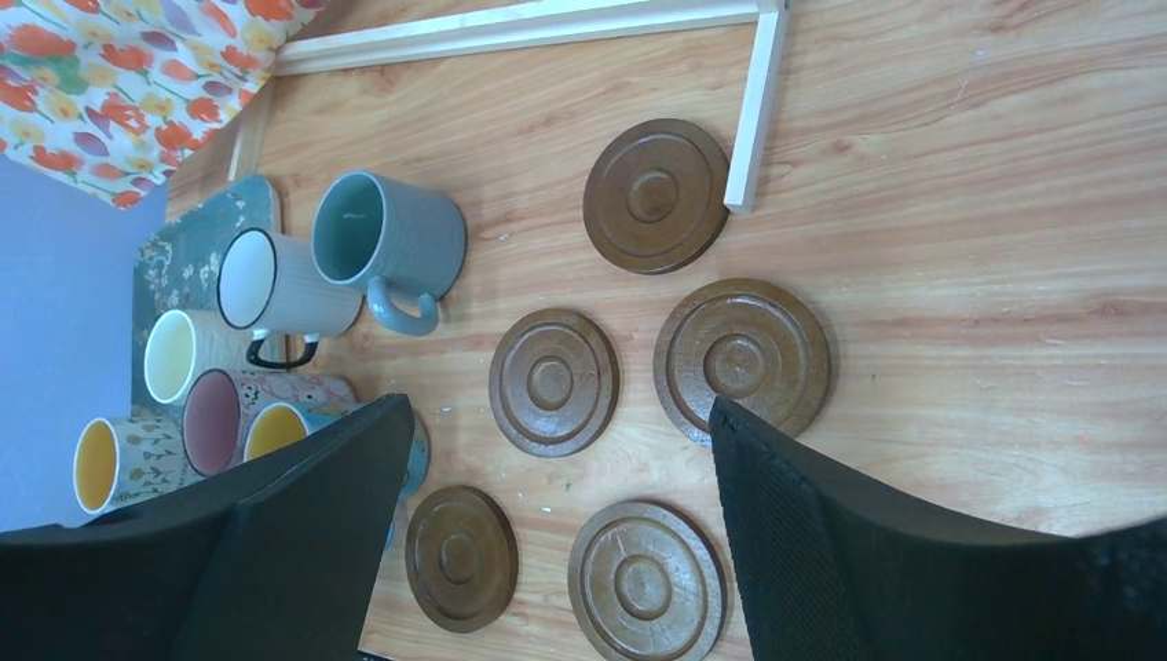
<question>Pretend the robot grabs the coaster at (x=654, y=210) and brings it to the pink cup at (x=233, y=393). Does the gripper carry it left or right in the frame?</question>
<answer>left</answer>
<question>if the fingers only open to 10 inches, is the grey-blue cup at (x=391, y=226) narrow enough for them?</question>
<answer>yes</answer>
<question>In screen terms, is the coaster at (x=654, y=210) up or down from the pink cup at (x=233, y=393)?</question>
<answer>up</answer>
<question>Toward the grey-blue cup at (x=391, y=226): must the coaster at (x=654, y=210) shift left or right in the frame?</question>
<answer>left</answer>
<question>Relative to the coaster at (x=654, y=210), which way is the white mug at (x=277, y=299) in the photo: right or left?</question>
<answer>left</answer>
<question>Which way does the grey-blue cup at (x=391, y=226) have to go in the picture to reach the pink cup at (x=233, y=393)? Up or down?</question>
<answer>down</answer>
